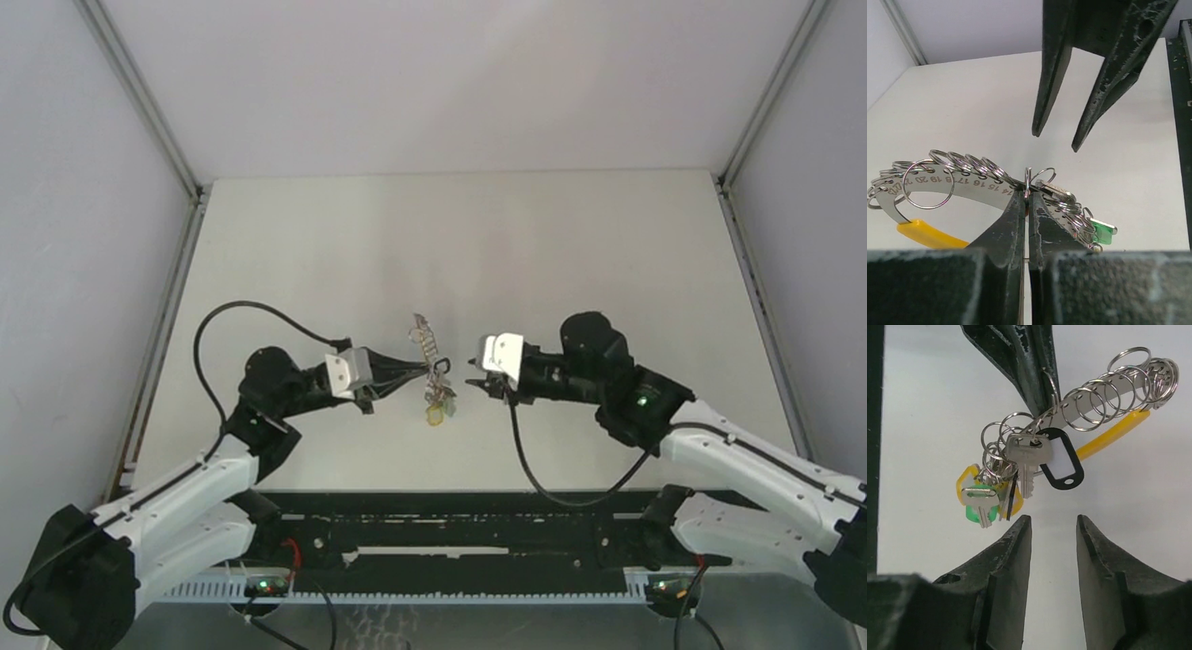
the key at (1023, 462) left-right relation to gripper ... left
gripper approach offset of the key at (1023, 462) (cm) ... 3.2
